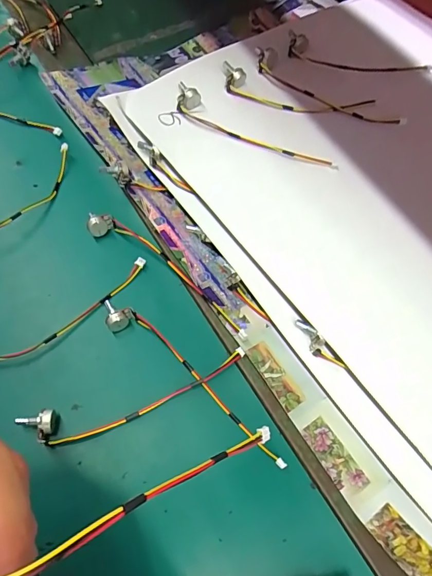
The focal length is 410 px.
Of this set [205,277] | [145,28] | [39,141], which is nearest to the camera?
[205,277]

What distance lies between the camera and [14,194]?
38.6cm

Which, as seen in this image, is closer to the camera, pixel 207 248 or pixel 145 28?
pixel 207 248

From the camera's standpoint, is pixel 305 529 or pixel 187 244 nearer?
pixel 305 529

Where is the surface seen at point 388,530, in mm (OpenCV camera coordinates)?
(110, 155, 264)

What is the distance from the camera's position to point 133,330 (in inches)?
12.92

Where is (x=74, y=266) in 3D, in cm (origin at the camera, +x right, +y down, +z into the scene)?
(-12.2, -1.9, 35.6)

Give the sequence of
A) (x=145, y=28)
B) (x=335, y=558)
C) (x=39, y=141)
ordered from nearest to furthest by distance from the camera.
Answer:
(x=335, y=558), (x=39, y=141), (x=145, y=28)

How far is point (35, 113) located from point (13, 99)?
0.124ft

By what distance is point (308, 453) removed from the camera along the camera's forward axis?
0.288 meters

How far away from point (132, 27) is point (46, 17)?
10.5cm

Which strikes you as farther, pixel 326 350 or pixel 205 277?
pixel 205 277

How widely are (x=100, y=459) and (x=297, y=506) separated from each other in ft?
0.449

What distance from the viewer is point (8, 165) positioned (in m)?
0.397

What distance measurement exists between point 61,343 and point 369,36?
458 millimetres

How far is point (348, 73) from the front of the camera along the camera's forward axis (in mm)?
409

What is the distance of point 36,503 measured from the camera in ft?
0.883

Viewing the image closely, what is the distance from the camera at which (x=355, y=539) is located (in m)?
0.269

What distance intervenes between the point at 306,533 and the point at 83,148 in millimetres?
374

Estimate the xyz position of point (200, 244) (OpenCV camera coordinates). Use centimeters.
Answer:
(-1.4, -3.8, 35.7)

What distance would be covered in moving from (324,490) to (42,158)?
374mm

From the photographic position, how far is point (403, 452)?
0.286m

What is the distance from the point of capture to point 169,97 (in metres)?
0.377
